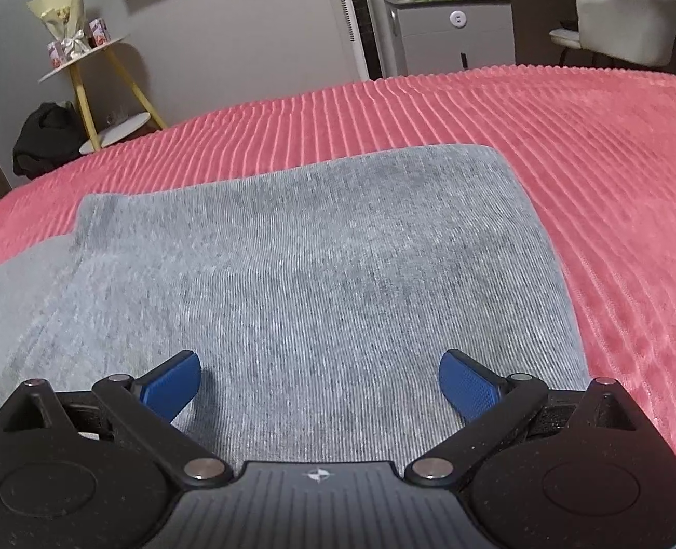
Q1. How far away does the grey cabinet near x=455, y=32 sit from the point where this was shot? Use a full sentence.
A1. Seen from the camera, the grey cabinet near x=455, y=32 lies at a depth of 46.7 inches.

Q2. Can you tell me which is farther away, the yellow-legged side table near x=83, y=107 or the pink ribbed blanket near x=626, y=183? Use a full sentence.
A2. Comparing how far the yellow-legged side table near x=83, y=107 and the pink ribbed blanket near x=626, y=183 are from the camera, the farther is the yellow-legged side table.

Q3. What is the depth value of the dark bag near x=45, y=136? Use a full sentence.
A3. In this image, the depth of the dark bag near x=45, y=136 is roughly 60.9 inches.

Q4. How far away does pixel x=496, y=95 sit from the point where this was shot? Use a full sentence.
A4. The distance between the lens and pixel x=496, y=95 is 14.5 inches.

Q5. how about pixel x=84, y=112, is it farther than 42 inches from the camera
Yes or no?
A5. yes

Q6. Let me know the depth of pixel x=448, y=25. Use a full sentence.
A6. Measured from the camera, pixel x=448, y=25 is 46.2 inches away.

